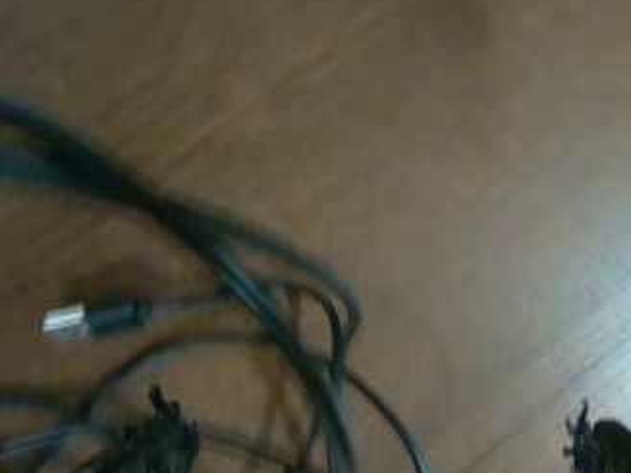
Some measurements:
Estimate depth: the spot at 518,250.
Roughly 239 millimeters from the viewpoint.
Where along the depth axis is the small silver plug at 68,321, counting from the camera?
231 millimeters, roughly.
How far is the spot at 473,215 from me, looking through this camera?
The camera is 239 millimeters from the spot at 473,215.
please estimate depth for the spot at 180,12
I'd say 240 millimeters.
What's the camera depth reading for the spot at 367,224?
It's 237 millimeters away.
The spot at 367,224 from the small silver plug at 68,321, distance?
~110 millimeters
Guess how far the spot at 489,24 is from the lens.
It's about 245 millimeters away.
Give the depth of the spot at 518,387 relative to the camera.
Its depth is about 236 millimeters.
